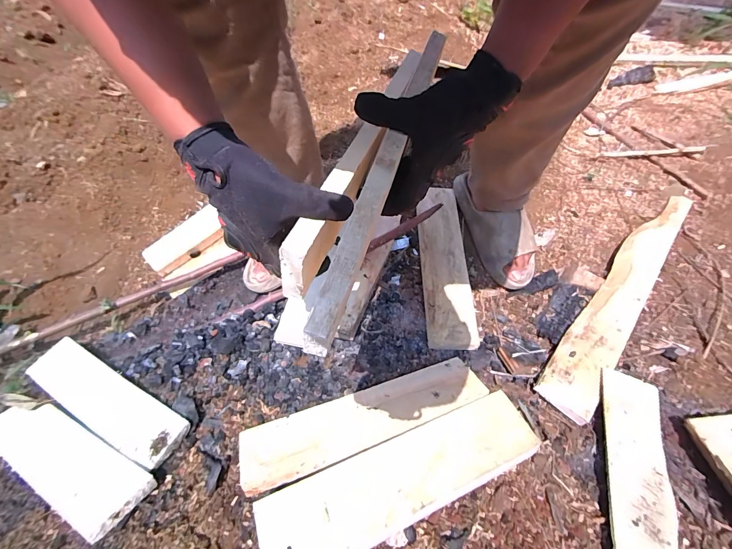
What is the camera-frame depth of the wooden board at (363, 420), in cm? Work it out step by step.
Edges: (239, 468), (474, 372)
Actual span across the line of sight ≈ 39.7 cm
Span in pixels = √((474 - 239)² + (468 - 372)²) = 254 px
Focal length ≈ 340 px
Distance from the camera = focal length × actual span / span in pixels = 340 × 39.7 / 254 = 53.1 cm
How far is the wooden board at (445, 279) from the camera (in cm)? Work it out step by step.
Edges: (438, 187), (453, 350)
Actual span across the line of sight ≈ 34.2 cm
Span in pixels = √((453 - 438)² + (350 - 187)²) = 164 px
Distance from the camera = focal length × actual span / span in pixels = 340 × 34.2 / 164 = 70.9 cm
